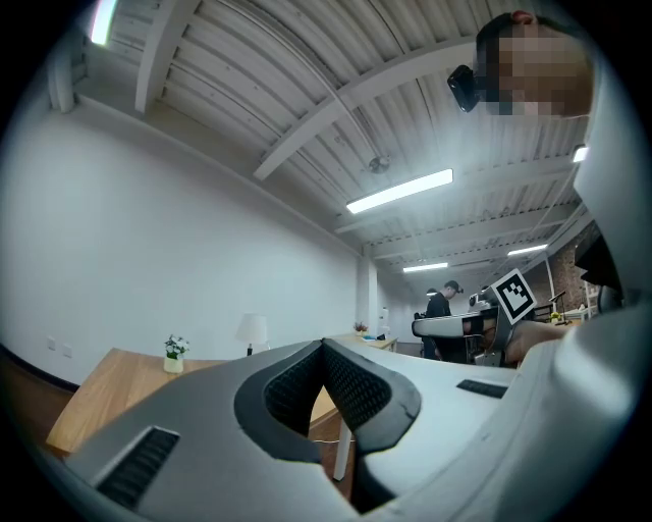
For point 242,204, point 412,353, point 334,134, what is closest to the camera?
point 334,134

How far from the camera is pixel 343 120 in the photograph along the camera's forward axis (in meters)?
1.119

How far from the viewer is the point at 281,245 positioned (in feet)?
5.998

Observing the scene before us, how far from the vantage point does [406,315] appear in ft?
15.354

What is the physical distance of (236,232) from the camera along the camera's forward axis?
1427 mm

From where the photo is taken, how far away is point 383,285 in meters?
4.109

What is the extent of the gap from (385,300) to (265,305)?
3499 mm

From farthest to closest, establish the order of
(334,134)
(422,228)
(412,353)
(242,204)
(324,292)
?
(412,353) → (422,228) → (324,292) → (242,204) → (334,134)

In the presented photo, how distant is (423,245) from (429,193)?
144.7cm

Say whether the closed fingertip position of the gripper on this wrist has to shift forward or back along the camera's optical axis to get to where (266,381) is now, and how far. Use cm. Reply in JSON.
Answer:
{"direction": "back", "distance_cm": 5.2}

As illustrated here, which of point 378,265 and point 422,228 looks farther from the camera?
point 378,265

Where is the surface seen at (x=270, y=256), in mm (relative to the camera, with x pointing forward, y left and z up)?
(1694, 647, 12)

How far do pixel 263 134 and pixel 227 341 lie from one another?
2.077 metres

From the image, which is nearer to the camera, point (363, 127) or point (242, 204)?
point (363, 127)

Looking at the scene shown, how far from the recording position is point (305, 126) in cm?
99.8

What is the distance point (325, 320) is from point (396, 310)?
3.387 meters

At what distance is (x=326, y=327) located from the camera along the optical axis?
7.244 ft

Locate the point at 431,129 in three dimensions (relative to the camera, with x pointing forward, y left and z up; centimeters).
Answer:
(103.6, -100.1, 122.2)

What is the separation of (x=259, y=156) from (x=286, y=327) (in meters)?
2.045

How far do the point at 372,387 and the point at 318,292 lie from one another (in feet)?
7.163

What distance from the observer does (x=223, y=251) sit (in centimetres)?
130.5

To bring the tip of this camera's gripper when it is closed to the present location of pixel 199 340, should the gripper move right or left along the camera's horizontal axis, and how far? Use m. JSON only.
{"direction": "left", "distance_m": 1.106}

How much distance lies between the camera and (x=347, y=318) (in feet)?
8.755

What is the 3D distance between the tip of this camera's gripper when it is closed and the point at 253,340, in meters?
0.846

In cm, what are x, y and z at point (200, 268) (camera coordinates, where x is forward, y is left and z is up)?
(112.8, 112.1, -10.0)

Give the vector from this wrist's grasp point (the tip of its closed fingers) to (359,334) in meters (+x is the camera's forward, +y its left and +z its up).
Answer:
(2.260, -0.531, -1.246)

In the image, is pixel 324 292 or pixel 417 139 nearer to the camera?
pixel 417 139
